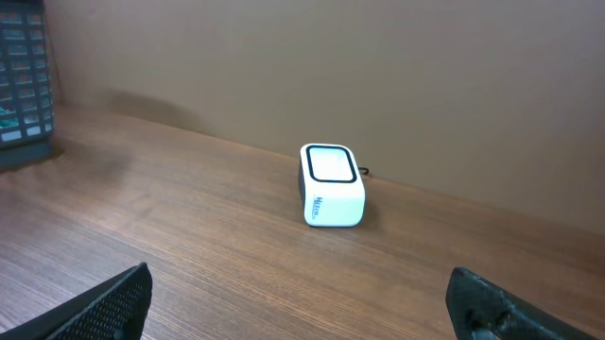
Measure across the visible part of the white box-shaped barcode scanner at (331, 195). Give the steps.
Actual span ≈ 13.6 cm
Endpoints: (331, 144), (331, 226)
Span in pixels = 226 − 144 = 82 px
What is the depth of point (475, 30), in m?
0.48
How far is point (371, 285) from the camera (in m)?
0.36
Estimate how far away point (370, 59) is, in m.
0.56
